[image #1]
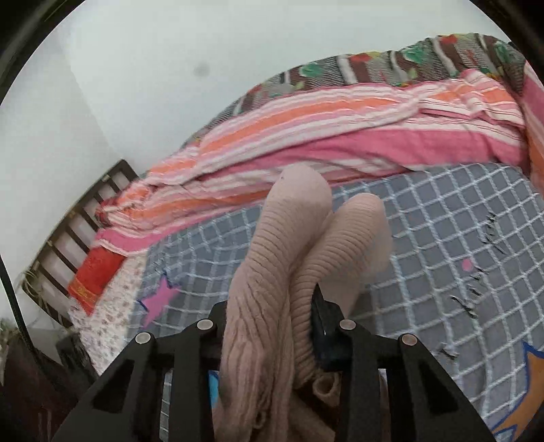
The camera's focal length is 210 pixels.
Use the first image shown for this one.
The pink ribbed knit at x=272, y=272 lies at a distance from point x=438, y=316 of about 9 in.
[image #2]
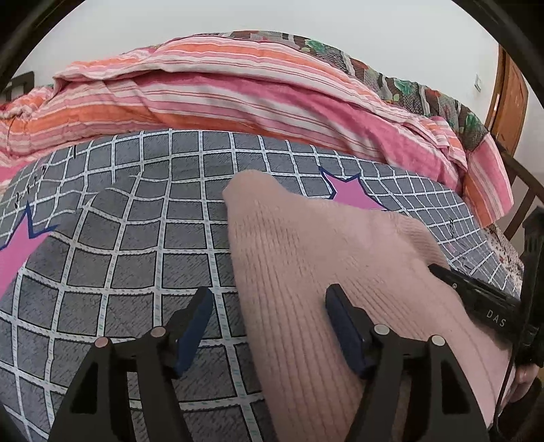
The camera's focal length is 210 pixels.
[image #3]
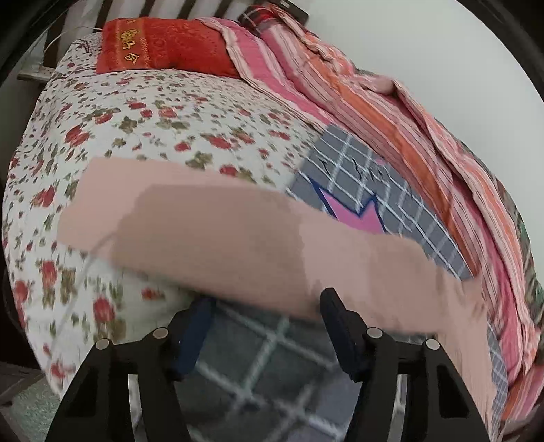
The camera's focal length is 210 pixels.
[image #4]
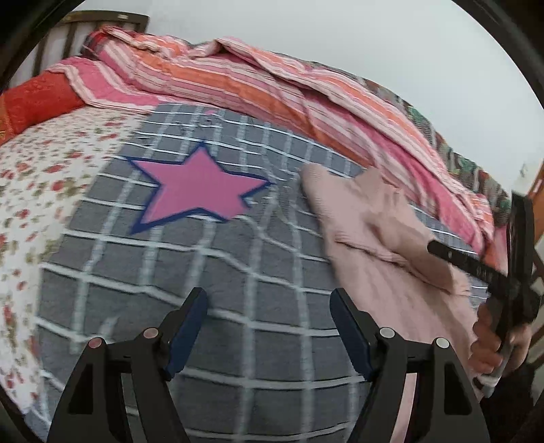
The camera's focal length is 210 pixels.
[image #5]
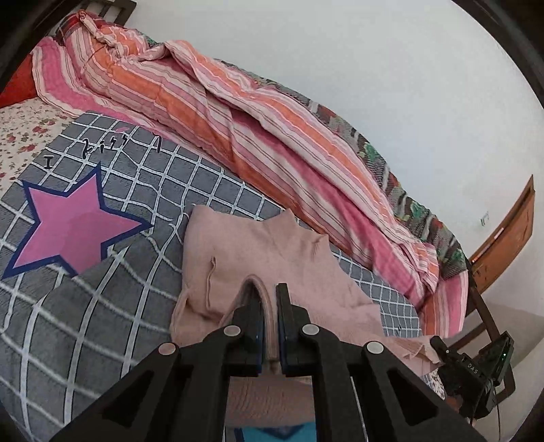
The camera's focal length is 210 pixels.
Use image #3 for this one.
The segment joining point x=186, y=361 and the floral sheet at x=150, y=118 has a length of 8 in.
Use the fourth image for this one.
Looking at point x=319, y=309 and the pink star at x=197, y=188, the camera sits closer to point x=319, y=309.
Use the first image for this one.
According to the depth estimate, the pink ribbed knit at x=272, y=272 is 3 in from the camera.
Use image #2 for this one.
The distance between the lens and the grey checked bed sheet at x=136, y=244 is 6 in.
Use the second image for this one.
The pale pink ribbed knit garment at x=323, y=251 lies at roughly 6 in from the camera.
